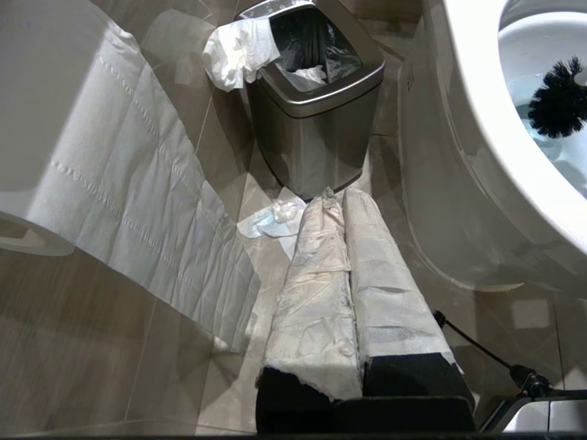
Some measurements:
The z-distance from the camera to the toilet paper roll at (33, 153) is 15.5 centimetres.
Measured point to point, pixel (468, 136) and the toilet paper roll at (33, 153) are 37.6 centimetres apart.
Comparing pixel (44, 368) with pixel (15, 149), the nearer to the camera is pixel (15, 149).
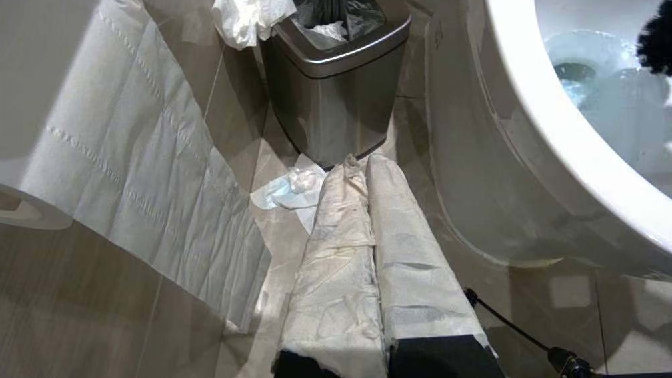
The z-distance from the camera to pixel (23, 195) is 14.5 centimetres.
Measured point to point, the toilet roll at (27, 104) and pixel (120, 319) are 29.4 centimetres apart.
Comparing pixel (640, 247) with pixel (632, 336), the nearer to the camera is pixel (640, 247).
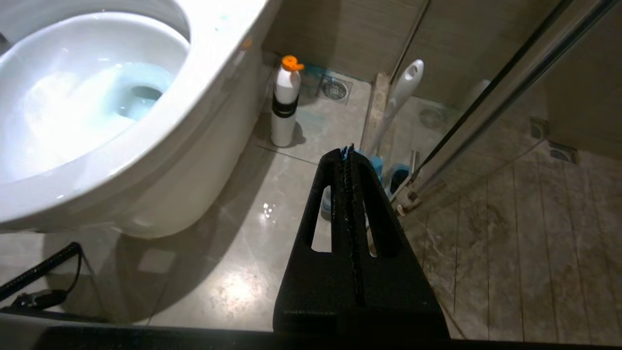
The z-distance from the camera to the toilet brush at (401, 95) is 45.9 centimetres.
Measured point to point, the toilet brush at (401, 95) and pixel (290, 85) are 28.7 centimetres apart.
Comparing pixel (225, 51) with pixel (201, 307), the nearer to the camera is pixel (225, 51).
